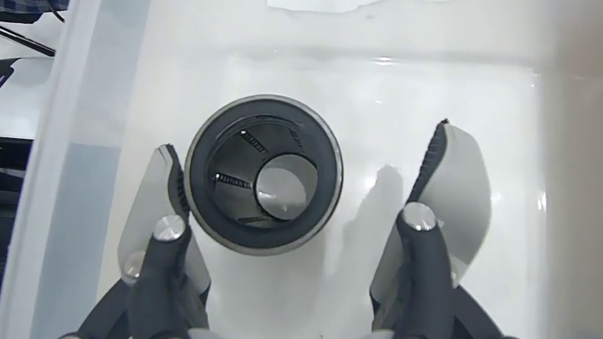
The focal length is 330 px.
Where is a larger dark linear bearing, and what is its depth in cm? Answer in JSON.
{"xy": [266, 139], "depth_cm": 12.6}
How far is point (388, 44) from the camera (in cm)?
17.0
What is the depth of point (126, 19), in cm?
10.7
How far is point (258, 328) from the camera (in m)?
0.160
